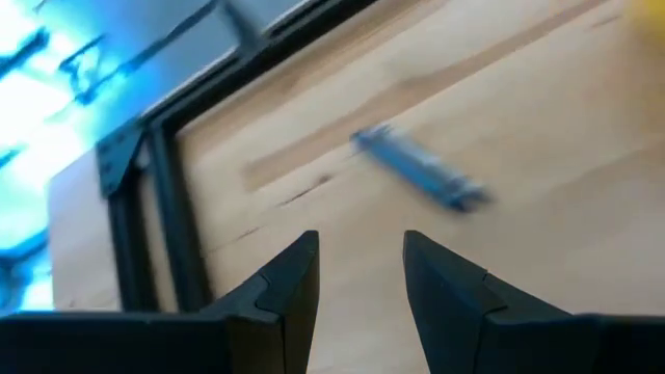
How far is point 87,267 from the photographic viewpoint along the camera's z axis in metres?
0.299

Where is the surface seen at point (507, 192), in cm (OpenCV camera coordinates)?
(10.3, 0.2, 19.9)

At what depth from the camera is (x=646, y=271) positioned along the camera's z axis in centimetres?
16.8

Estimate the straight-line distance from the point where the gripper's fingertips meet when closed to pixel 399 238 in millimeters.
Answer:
112

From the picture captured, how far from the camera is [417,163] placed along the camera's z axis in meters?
0.222

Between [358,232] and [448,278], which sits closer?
[448,278]

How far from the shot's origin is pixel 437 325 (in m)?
0.079

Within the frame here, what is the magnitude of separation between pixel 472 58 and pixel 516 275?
141mm

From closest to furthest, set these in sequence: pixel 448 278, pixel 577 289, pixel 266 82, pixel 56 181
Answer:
pixel 448 278 → pixel 577 289 → pixel 266 82 → pixel 56 181

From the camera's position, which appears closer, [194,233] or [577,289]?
[577,289]

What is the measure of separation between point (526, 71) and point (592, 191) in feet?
0.272

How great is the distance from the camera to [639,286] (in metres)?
0.168

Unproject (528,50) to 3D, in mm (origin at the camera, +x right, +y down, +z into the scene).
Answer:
(123, -89, 212)

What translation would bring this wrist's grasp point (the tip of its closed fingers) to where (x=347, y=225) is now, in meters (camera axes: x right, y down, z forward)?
(-0.001, 0.006, 0.121)

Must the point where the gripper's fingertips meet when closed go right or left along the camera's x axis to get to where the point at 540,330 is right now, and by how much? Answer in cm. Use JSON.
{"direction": "right", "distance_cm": 1.9}

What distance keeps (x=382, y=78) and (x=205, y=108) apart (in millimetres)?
160

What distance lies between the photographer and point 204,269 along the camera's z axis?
26.4cm

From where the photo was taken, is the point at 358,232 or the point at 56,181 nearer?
the point at 358,232

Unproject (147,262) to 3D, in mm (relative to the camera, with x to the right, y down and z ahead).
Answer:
(-154, 59, 273)

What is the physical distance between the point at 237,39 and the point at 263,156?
9.9 centimetres

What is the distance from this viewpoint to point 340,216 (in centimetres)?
23.4

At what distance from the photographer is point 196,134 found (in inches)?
11.81

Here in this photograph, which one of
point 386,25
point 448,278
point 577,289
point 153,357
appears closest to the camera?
point 153,357

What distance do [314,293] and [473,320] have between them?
40 mm

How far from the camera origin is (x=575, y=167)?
0.189 meters

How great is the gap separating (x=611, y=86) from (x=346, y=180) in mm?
166

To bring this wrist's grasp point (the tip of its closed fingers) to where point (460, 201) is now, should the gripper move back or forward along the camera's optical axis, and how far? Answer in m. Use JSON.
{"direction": "forward", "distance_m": 0.098}
